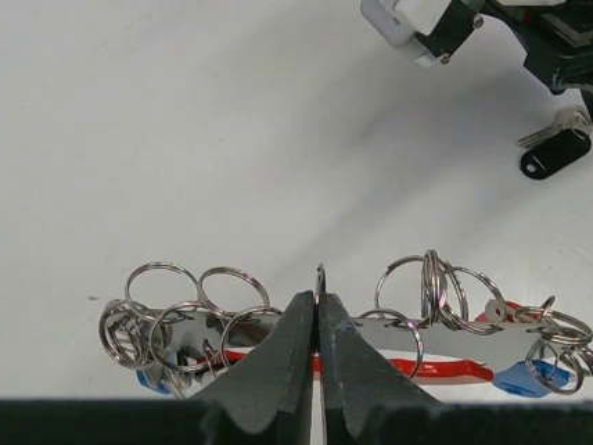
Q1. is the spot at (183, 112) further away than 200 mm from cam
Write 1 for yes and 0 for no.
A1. 1

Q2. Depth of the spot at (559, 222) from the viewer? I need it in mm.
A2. 316 mm.

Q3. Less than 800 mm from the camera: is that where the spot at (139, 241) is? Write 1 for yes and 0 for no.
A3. 1

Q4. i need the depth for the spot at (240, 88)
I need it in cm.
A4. 39.2 cm.

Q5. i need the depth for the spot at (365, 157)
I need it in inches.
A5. 13.9 in.

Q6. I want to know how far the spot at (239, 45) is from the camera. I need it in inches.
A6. 16.1 in.

